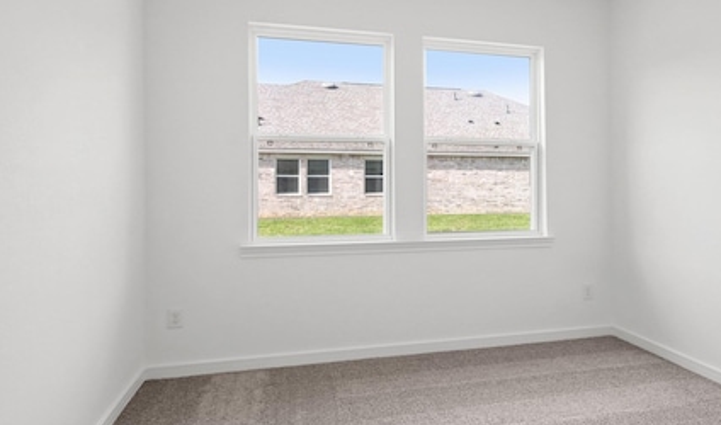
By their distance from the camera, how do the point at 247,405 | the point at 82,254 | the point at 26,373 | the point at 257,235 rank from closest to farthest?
the point at 26,373, the point at 82,254, the point at 247,405, the point at 257,235

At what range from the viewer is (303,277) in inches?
136

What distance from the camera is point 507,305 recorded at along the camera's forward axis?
3669mm

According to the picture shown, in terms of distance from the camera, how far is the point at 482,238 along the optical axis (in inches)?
142

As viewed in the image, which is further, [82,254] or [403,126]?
[403,126]

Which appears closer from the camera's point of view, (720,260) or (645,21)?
(720,260)

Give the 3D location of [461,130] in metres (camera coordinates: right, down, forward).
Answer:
(0.77, -0.63, 3.67)

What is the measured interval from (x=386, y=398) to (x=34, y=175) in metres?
1.98

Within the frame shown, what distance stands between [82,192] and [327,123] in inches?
63.9

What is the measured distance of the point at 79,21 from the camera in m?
2.25

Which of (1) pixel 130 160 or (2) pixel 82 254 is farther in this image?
(1) pixel 130 160

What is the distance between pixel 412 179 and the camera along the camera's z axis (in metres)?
3.53

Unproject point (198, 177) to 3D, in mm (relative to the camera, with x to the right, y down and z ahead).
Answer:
(-999, -231, 3324)

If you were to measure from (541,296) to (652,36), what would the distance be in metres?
2.07

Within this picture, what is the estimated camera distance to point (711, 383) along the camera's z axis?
9.15 feet

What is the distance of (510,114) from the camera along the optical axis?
372 cm

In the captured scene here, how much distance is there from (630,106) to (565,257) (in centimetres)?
126

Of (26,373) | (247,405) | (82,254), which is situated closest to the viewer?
(26,373)

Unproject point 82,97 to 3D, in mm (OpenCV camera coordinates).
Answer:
(-1162, -497, 2293)

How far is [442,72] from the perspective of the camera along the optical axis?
3.62 meters

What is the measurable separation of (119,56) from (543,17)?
284cm

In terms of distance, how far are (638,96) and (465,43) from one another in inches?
52.9

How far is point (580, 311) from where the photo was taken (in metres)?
3.77
